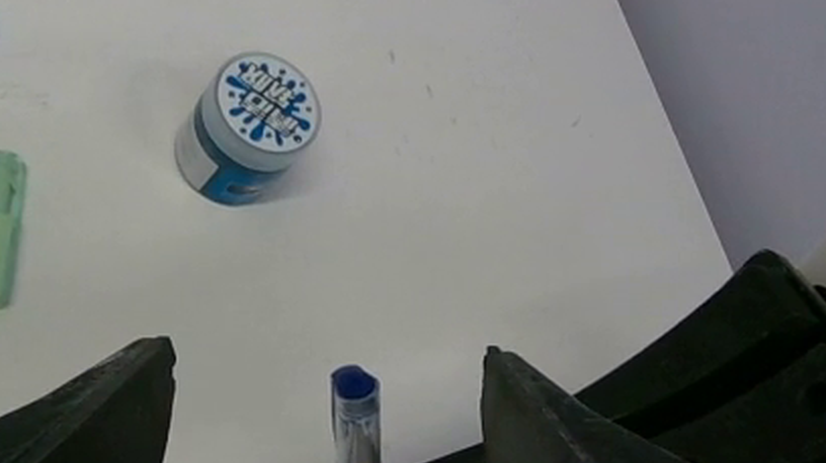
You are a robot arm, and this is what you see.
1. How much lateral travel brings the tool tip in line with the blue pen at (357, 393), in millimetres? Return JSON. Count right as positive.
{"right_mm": 7}
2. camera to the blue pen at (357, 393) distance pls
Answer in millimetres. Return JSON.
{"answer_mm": 159}
